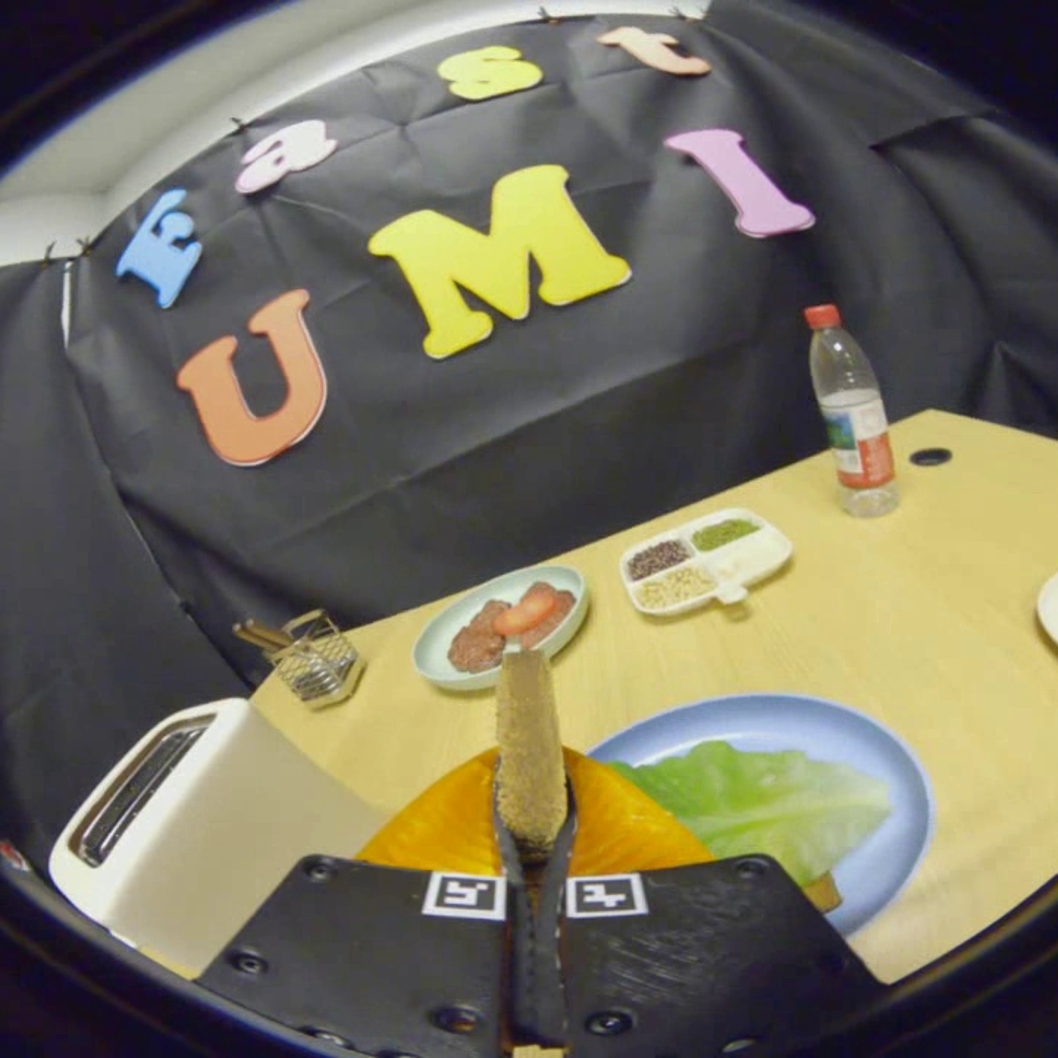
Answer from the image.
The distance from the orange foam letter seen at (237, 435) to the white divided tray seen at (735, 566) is 84.4 cm.
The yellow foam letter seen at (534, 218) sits 60.4 cm from the camera.
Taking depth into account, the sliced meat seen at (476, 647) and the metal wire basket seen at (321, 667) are 19.7 cm apart.
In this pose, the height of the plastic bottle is 22.6 cm.
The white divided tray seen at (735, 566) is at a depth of 41.5 cm.
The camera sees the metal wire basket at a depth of 48.5 cm.
